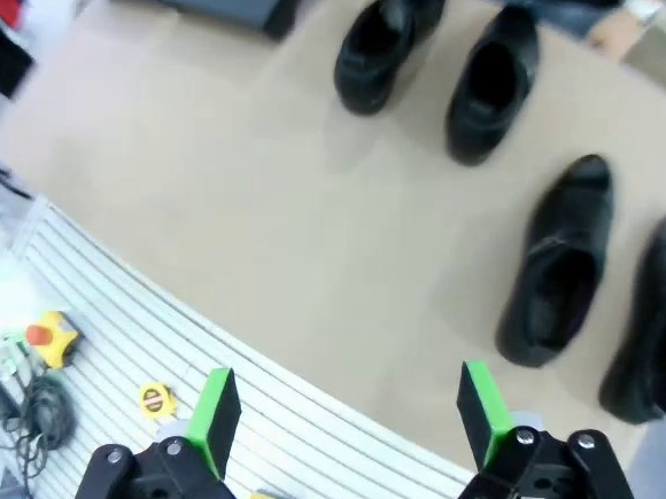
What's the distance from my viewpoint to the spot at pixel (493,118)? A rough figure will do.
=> Approx. 39 centimeters
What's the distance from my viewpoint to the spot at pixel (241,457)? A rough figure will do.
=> Approx. 58 centimeters
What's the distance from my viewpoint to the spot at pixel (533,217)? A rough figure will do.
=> Approx. 45 centimeters
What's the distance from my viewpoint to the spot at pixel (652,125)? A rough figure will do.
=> Approx. 45 centimeters
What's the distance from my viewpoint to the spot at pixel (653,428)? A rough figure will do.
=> Approx. 112 centimeters
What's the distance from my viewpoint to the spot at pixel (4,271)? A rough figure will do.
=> Approx. 68 centimeters
